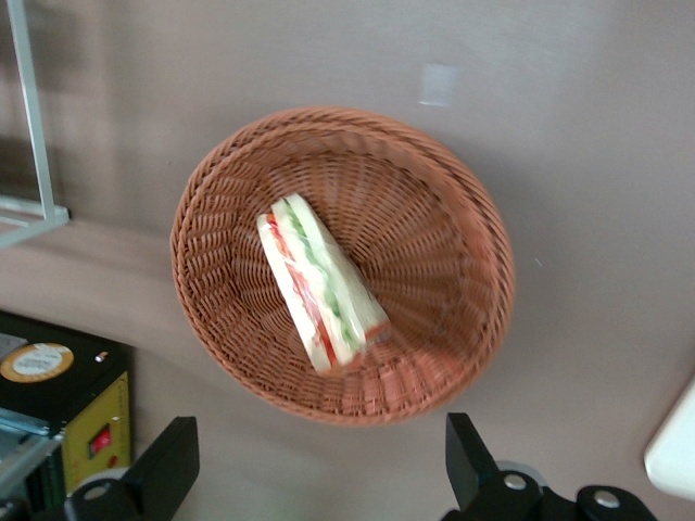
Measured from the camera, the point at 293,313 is 12.8 inches away.
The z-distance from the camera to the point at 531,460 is 18.2 inches.
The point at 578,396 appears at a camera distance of 16.6 inches.
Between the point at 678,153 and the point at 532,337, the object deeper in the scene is the point at 532,337.
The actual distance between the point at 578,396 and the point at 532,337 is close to 3.3 inches.
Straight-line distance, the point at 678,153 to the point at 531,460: 13.2 inches.
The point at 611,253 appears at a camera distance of 14.4 inches.
